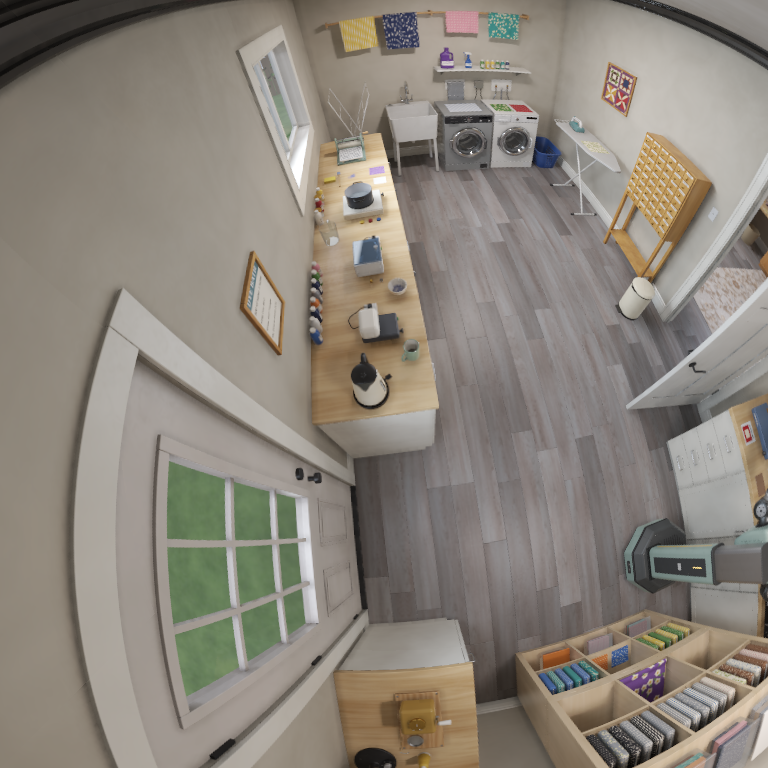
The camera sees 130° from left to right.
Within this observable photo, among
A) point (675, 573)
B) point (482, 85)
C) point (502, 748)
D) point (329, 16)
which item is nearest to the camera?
point (502, 748)

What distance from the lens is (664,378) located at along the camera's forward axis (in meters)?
1.778

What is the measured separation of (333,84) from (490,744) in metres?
6.166

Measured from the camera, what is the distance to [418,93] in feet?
10.419

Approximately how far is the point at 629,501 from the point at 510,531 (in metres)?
1.016

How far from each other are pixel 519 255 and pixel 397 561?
298.0cm

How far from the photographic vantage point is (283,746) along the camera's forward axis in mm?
585

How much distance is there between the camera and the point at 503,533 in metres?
2.120

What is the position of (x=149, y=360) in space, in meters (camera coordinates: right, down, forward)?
(-0.482, -0.048, 0.582)

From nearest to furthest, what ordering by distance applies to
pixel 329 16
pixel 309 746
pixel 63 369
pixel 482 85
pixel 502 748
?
1. pixel 63 369
2. pixel 309 746
3. pixel 502 748
4. pixel 329 16
5. pixel 482 85

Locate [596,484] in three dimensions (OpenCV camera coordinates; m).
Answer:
(1.603, 0.758, 2.137)

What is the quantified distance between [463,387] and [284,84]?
2.964m

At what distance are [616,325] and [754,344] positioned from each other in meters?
1.438

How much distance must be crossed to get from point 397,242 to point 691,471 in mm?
2754

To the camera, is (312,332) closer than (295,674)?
No

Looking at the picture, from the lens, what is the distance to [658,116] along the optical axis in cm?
163.7

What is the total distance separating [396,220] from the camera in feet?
7.211

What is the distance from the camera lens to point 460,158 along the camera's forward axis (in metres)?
3.593

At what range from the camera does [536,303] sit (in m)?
2.820

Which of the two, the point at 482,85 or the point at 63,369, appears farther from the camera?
the point at 482,85

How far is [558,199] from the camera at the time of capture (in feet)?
11.109

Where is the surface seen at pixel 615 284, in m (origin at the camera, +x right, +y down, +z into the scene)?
(2.362, -1.015, 2.803)

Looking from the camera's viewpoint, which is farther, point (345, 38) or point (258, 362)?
point (345, 38)
